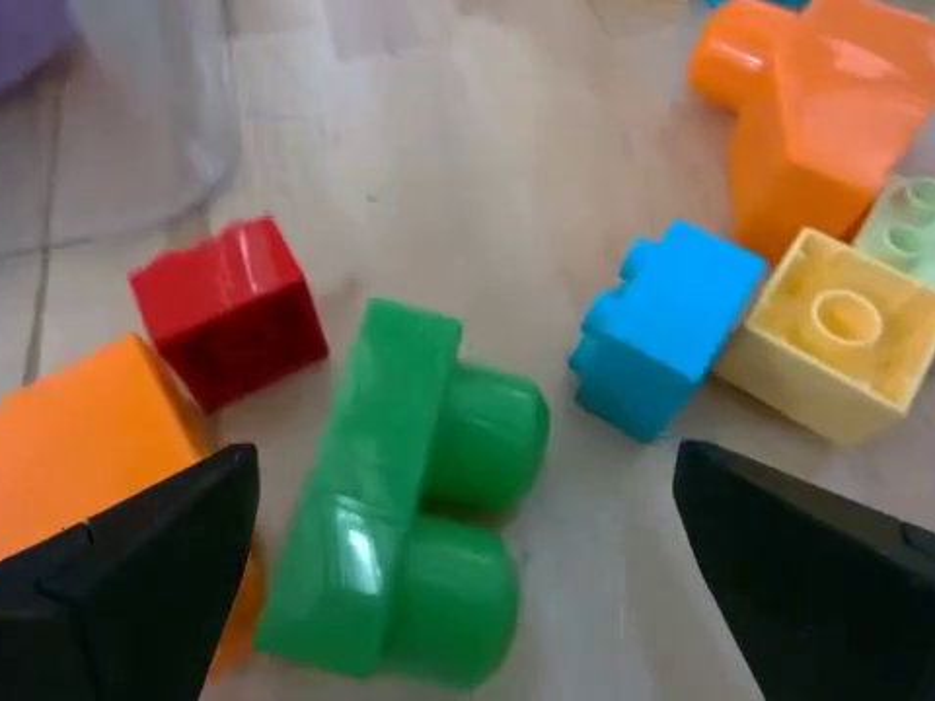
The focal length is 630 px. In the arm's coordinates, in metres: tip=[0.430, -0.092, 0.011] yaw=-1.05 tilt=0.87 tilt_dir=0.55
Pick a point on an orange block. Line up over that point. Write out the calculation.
Orange block: pixel (832, 74)
Going straight down, the gripper lands at: (470, 473)
Gap right in the picture ≈ 0.088 m
Gap up in the picture ≈ 0.091 m
Picture right, in the arm's axes = (cos(yaw), sin(yaw)) = (cos(-1.05), sin(-1.05)) = (0.498, -0.867)
Picture up, in the arm's axes = (-sin(yaw), cos(yaw)) = (0.867, 0.498)
Move = gap right * picture right + gap up * picture up = 0.088 * (0.498, -0.867) + 0.091 * (0.867, 0.498) = (0.123, -0.031) m
Target = tip + move = (0.430, -0.092) + (0.123, -0.031) = (0.553, -0.123) m
Distance to move = sqrt(0.123^2 + (-0.031)^2) = 0.127 m
Lined up already (within 0.02 m)? 0.127 >= 0.02, so no
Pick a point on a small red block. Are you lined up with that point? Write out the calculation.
Small red block: pixel (223, 298)
Going straight down, the gripper lands at: (470, 473)
Gap right in the picture ≈ -0.045 m
Gap up in the picture ≈ 0.032 m
Picture right, in the arm's axes = (cos(yaw), sin(yaw)) = (cos(-1.05), sin(-1.05)) = (0.498, -0.867)
Picture up, in the arm's axes = (-sin(yaw), cos(yaw)) = (0.867, 0.498)
Move = gap right * picture right + gap up * picture up = -0.045 * (0.498, -0.867) + 0.032 * (0.867, 0.498) = (0.005, 0.055) m
Target = tip + move = (0.430, -0.092) + (0.005, 0.055) = (0.435, -0.037) m
Distance to move = sqrt(0.005^2 + 0.055^2) = 0.055 m
Lined up (within 0.02 m)? 0.055 >= 0.02, so no
